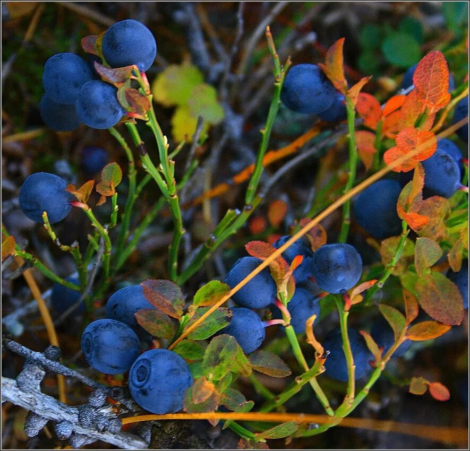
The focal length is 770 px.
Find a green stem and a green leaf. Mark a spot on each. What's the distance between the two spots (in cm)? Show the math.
Green stem: at (351, 173), depth ≈ 12.4 cm
Green leaf: at (176, 84), depth ≈ 15.9 cm
Difference across the image ≈ 3.7 cm
Depth difference = 15.9 - 12.4 = 3.5 cm
Straight-line distance = √(difference across the image² + depth difference²) = √(3.7² + 3.5²) = 5.1 cm
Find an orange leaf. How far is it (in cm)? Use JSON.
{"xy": [432, 80], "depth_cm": 11.2}
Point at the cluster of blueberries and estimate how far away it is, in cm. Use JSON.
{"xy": [87, 90], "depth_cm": 10.9}
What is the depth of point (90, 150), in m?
0.158
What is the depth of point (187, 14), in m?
0.163
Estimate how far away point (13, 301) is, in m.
0.140
